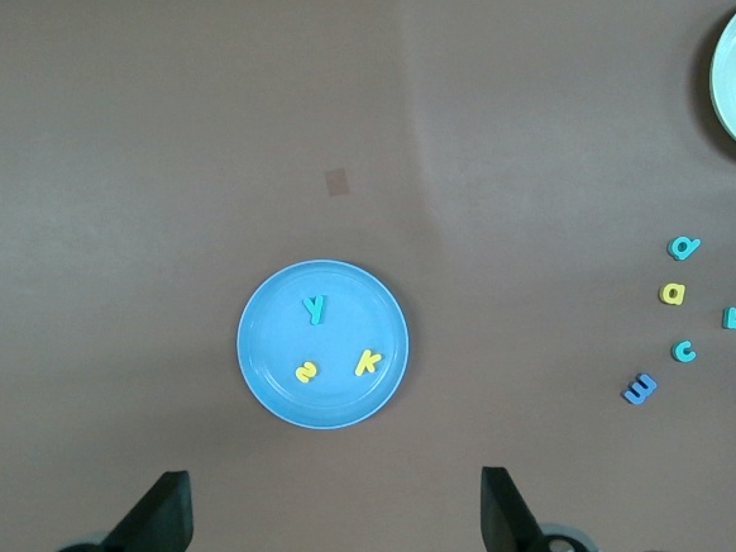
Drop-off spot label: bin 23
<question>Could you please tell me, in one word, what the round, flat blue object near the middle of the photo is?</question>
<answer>Plate</answer>
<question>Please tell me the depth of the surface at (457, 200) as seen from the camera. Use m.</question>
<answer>0.578 m or so.</answer>
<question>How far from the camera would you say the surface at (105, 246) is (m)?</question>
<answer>The surface at (105, 246) sits about 0.582 m away.</answer>
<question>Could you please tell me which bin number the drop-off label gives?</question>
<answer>The label gives bin 23.</answer>
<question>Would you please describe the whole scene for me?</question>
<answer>A blue plate holding three small letter-shaped pieces sits on a plain grey-brown surface. More colourful letter-shaped pieces are scattered to the right, and part of a pale round object shows at the upper right edge. Two dark gripper fingers reach in from the bottom.</answer>
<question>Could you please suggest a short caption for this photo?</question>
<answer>Colourful letters and plates</answer>
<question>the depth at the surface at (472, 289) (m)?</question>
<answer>0.584 m.</answer>
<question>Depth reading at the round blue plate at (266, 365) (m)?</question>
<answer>That's 0.579 m.</answer>
